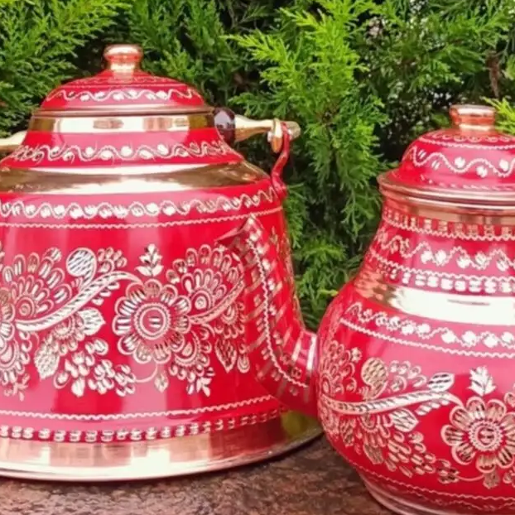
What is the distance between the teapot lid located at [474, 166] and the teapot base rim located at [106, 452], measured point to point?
22cm
